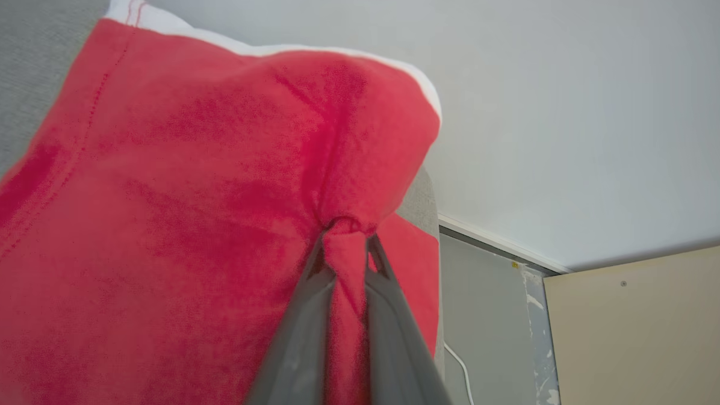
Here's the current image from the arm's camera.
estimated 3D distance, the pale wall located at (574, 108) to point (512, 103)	8 cm
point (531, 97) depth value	37 cm
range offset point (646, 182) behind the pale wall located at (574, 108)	9 cm
